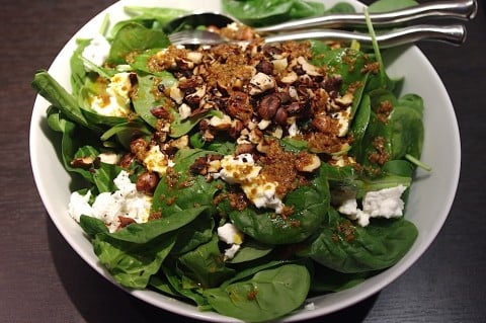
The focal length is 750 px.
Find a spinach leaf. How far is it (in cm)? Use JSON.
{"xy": [360, 244], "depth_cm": 41.0}
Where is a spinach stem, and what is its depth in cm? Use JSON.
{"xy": [375, 45], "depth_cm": 46.5}
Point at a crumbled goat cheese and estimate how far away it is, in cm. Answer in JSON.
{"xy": [112, 204], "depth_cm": 41.1}
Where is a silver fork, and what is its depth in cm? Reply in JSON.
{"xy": [337, 34], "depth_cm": 47.9}
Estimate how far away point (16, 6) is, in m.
0.590
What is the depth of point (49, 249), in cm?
47.8
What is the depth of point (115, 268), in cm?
38.9
